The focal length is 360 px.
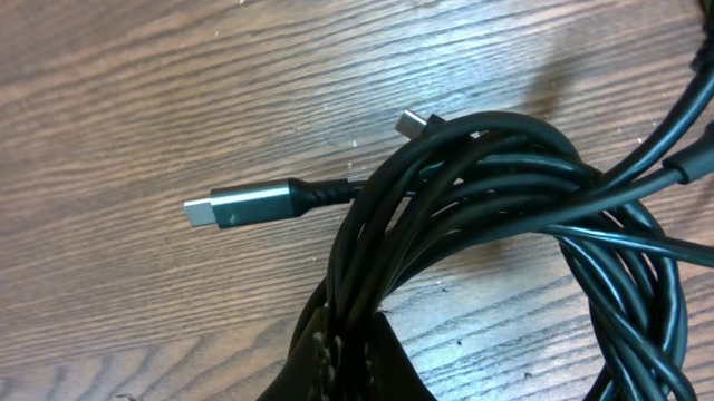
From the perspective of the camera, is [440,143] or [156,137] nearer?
[440,143]

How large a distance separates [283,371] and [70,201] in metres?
0.20

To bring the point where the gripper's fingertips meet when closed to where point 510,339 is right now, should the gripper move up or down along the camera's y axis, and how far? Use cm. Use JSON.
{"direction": "down", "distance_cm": 3.6}

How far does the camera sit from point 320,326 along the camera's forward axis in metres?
0.08

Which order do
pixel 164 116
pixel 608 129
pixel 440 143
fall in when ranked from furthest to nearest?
pixel 164 116 > pixel 608 129 > pixel 440 143

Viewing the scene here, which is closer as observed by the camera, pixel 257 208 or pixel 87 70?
pixel 257 208

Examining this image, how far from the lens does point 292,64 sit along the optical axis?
0.17m

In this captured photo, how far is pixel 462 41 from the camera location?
16.5 centimetres

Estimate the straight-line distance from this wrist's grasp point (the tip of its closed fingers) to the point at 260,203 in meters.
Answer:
0.04

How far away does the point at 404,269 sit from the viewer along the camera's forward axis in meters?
0.10

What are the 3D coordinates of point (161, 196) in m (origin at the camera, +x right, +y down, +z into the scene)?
(-0.105, -0.002, 0.192)

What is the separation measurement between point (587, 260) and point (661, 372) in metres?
0.03

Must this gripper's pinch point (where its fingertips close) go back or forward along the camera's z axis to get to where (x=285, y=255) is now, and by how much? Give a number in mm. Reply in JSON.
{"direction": "forward", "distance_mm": 93}

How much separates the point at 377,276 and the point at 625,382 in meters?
0.08

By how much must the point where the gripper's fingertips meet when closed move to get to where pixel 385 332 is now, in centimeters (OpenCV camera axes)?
(0.7, -0.5, -1.7)

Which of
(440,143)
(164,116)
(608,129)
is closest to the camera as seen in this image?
(440,143)

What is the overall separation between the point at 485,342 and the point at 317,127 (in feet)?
0.45

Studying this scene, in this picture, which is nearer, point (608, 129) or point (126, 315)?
point (608, 129)

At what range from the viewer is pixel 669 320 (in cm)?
9.5

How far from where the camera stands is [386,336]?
76 mm

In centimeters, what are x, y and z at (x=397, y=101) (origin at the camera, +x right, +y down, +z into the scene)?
(1.9, -4.7, 17.2)

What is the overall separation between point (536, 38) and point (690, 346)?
0.534 feet

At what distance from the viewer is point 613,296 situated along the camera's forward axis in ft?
0.32

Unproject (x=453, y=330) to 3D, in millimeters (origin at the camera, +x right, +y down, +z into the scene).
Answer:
(48, 66, 183)

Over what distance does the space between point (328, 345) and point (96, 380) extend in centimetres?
21.5

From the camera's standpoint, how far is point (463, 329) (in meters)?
0.18

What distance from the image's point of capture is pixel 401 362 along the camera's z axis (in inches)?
2.58
